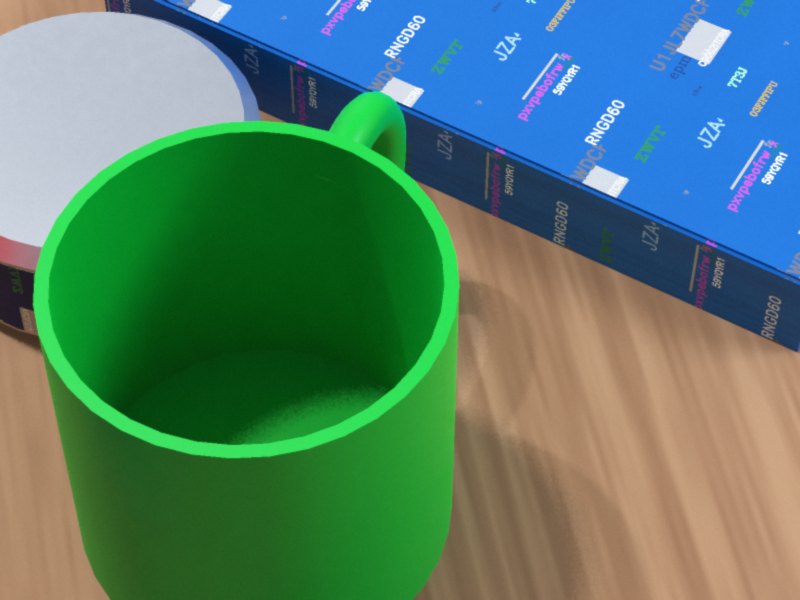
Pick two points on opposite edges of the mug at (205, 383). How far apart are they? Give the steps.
Actual size ~ 8.4 cm
Edge pixels: (56, 414), (457, 331)
Apparent size = sqrt((457 - 56)**2 + (414 - 331)**2) = 409 px
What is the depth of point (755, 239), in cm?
54.5
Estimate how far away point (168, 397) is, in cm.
54.4
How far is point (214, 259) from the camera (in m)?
0.52
